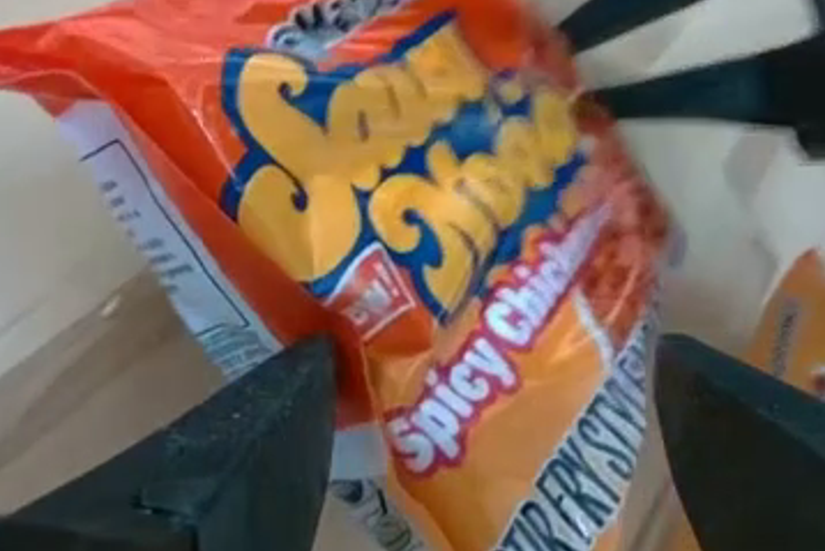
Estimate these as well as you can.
[request] After a 140 mm push forward along its pointing axis, is the end effector still shy of the orange Maruchan noodle packet at (x=810, y=346)?
A) Yes
B) No
[reply] B
[request] Lateral offset direction of the orange Maruchan noodle packet at (x=810, y=346) relative to the TCP: left or right?
A) right
B) left
[reply] A
[request] How do I reposition the tool tip sideways and up or down so it's aimed at the red-orange Spicy Chicken packet at (x=369, y=190)?
A) left: 20 mm, then up: 21 mm
B) left: 20 mm, then down: 21 mm
[reply] A
[request] From the fingertips, how far forward (along the gripper axis) is the red-orange Spicy Chicken packet at (x=369, y=190)?
[reply] 19 mm.
